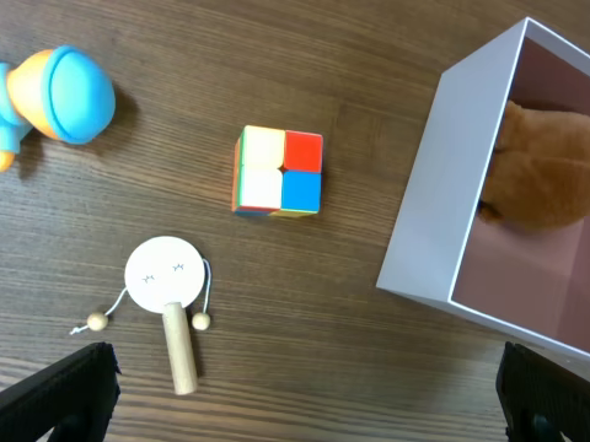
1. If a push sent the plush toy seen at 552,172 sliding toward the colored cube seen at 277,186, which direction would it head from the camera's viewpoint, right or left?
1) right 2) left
2) left
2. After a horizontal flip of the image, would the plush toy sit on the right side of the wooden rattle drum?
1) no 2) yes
1) no
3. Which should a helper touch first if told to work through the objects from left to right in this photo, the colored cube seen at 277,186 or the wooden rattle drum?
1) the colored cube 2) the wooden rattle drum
2) the wooden rattle drum
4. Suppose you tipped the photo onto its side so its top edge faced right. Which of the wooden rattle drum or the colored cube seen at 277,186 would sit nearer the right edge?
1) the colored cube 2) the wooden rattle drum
1) the colored cube
